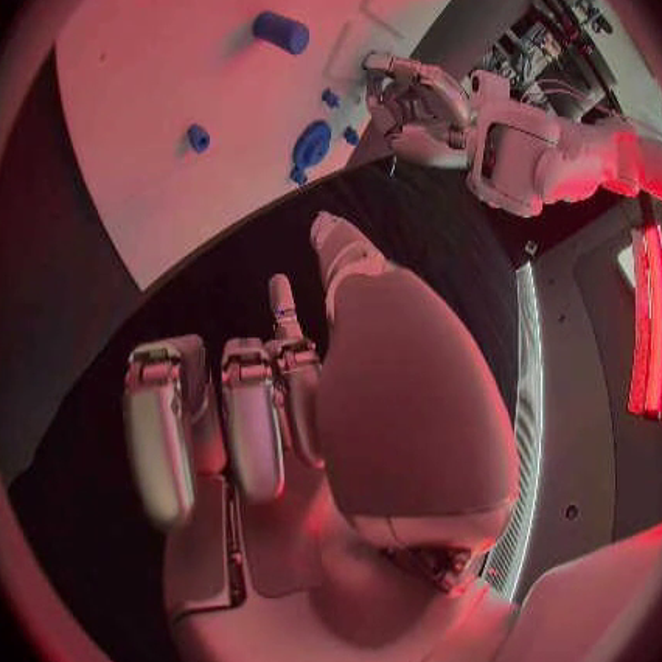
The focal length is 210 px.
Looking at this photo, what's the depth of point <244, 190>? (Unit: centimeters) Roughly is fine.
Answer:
21 cm
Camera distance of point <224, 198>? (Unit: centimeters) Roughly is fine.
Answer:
20 cm
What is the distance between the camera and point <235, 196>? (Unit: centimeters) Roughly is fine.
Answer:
21 cm
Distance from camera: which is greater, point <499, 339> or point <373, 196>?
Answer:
Point <499, 339>
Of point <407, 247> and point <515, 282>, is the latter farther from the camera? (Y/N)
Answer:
Y
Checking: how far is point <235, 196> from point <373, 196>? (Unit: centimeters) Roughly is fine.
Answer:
90 cm
